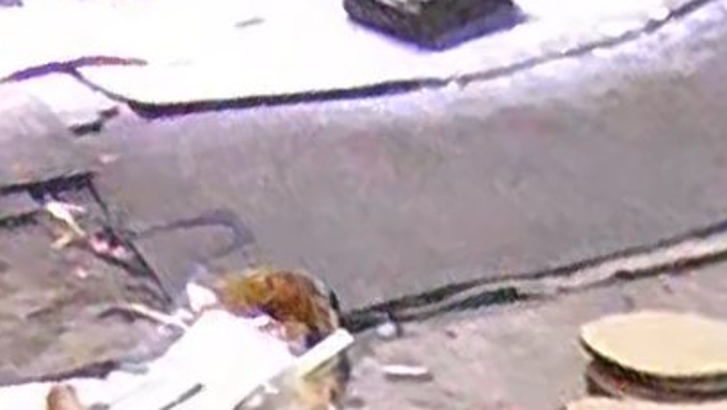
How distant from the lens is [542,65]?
202.2 centimetres

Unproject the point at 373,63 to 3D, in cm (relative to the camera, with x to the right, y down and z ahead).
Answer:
(1.6, -23.4, 218.1)

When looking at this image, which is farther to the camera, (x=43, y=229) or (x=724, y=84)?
(x=724, y=84)

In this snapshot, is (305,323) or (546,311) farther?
(546,311)

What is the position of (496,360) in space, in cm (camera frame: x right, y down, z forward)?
(13.2, 15.5, 130.7)

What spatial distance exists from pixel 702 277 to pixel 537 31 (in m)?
0.729

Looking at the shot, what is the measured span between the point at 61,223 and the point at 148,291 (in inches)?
8.02

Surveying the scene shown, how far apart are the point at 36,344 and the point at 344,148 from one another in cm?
55.6

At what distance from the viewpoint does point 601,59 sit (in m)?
2.041

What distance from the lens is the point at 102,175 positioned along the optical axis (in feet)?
5.367

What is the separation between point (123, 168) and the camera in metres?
1.637

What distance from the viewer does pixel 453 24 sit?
2.234 m

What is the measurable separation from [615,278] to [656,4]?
2.840 feet

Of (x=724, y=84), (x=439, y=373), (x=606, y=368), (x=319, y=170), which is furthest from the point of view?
(x=724, y=84)

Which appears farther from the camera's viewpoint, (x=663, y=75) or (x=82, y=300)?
(x=663, y=75)

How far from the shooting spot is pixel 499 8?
7.266 ft

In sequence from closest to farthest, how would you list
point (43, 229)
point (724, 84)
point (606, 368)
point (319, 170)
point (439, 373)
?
point (606, 368)
point (439, 373)
point (43, 229)
point (319, 170)
point (724, 84)

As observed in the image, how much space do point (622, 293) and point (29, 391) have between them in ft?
2.110

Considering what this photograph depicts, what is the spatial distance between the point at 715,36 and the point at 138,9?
938mm

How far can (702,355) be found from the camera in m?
1.113

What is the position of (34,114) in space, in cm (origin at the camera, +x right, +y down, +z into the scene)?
(-44.1, -12.1, 173.8)

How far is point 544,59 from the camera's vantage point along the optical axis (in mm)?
2044

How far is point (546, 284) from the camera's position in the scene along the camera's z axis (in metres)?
1.464
